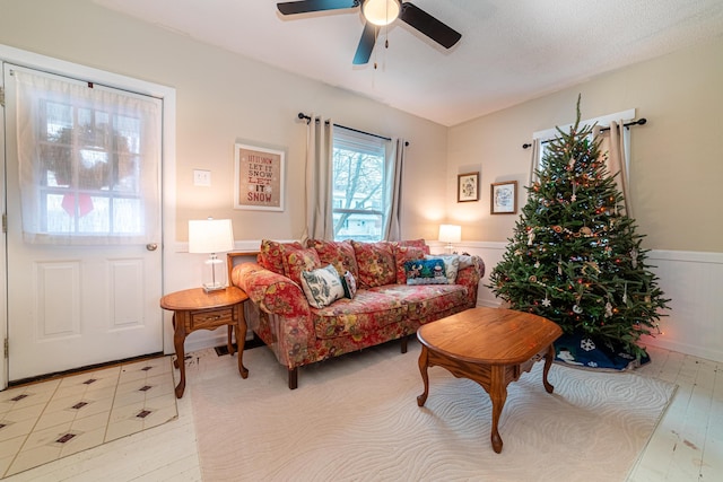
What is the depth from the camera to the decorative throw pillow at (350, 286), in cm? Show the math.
Opposite edges: (346, 270), (352, 299)
Actual size across the line of sight ≈ 25.5 cm
Size in the image = √((352 - 346)² + (299 - 270)²) = 30 px
Focal length ≈ 280 px
Distance = focal length · actual size / size in the image = 280 · 25.5 / 30 = 238.0 cm
